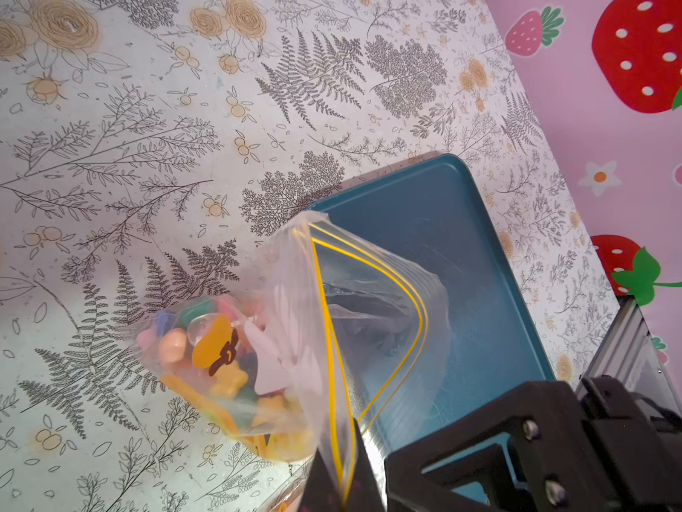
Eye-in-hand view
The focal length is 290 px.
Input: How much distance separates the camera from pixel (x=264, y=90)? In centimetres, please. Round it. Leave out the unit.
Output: 28
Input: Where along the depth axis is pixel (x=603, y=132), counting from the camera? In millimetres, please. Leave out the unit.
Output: 495
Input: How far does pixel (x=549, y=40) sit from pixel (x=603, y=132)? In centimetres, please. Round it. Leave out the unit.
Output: 18
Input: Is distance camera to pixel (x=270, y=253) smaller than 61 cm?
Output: yes
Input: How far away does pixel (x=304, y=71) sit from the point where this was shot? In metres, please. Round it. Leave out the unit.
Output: 0.31
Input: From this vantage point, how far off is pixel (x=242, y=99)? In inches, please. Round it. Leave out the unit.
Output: 11
